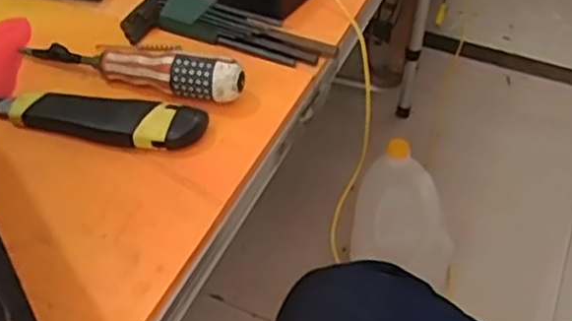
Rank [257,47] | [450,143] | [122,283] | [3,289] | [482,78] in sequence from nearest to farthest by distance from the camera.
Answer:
[3,289], [122,283], [257,47], [450,143], [482,78]

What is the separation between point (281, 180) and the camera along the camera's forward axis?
112.4cm

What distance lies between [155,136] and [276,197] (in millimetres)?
646

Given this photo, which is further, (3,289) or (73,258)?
(73,258)

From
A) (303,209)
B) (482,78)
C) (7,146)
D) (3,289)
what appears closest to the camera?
(3,289)

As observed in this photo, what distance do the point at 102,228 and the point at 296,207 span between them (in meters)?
0.694

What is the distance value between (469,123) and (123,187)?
948mm

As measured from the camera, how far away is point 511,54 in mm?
1409

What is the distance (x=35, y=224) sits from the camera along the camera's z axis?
0.432 metres

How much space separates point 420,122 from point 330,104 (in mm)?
174

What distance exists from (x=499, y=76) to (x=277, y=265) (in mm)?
632

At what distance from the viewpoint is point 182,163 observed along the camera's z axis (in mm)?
471

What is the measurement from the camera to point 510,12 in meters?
1.444

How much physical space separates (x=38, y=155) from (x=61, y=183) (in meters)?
0.034

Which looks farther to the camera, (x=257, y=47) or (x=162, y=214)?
(x=257, y=47)

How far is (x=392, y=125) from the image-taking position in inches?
50.91

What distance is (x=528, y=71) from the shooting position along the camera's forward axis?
136.5 centimetres

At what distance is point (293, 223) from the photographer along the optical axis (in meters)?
1.102

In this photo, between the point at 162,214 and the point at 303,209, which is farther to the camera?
the point at 303,209

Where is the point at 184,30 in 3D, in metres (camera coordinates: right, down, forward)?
(-0.085, -0.109, 0.567)

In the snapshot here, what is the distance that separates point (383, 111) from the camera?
1.292m

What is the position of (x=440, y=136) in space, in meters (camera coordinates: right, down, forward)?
(0.280, -0.044, 1.248)

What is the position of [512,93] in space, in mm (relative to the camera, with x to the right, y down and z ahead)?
(438, -130, 1333)
